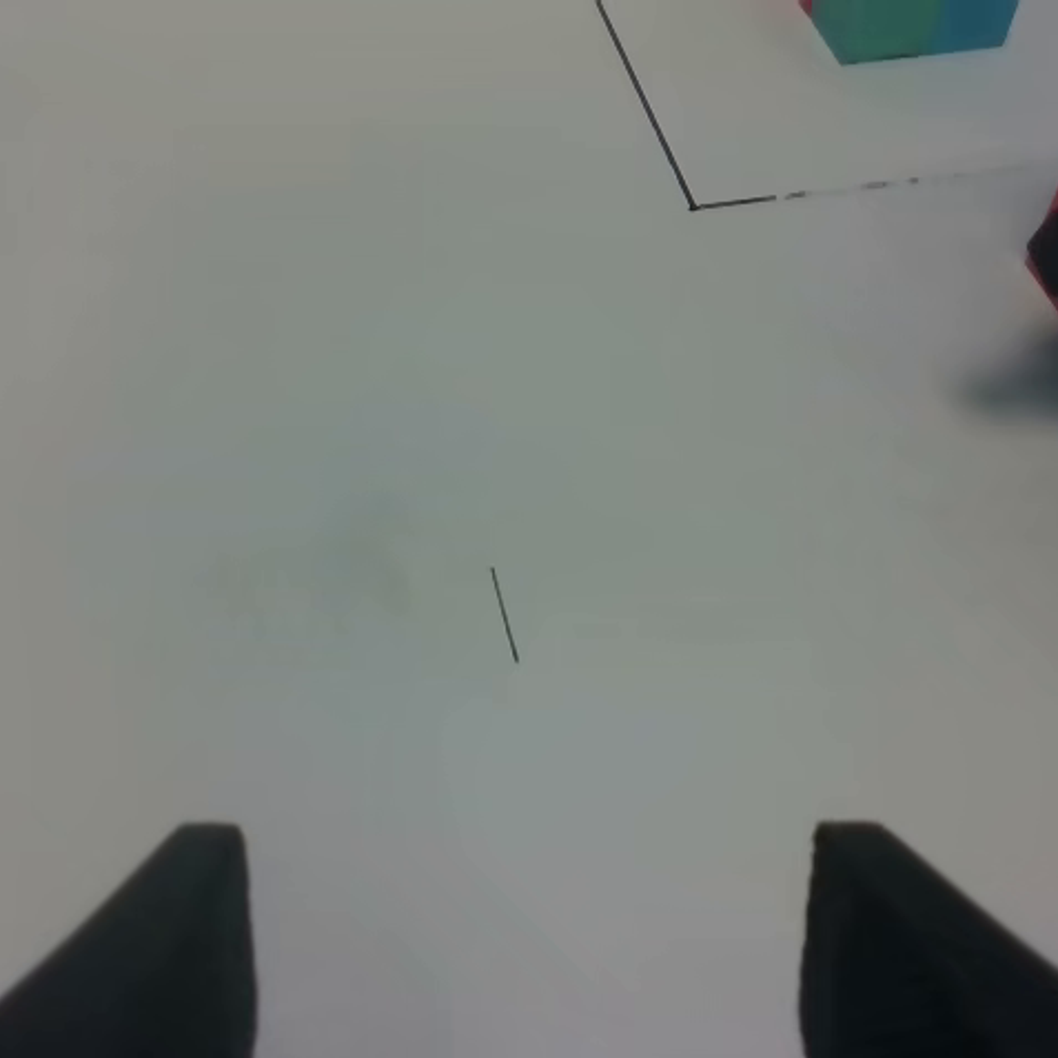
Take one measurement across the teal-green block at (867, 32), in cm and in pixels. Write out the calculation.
True span ≈ 4.8 cm
Endpoints: (821, 32), (934, 32)
Apparent span = 934 - 821 = 113 px
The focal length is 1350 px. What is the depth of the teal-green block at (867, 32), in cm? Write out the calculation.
Distance = focal length × true span / apparent span = 1350 × 4.8 / 113 = 57.3 cm
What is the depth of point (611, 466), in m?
0.455
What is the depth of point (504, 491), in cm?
44.8
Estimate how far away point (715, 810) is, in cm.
38.0
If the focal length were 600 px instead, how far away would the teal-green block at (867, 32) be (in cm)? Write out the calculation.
Distance = focal length × true span / apparent span = 600 × 4.8 / 113 = 25.5 cm
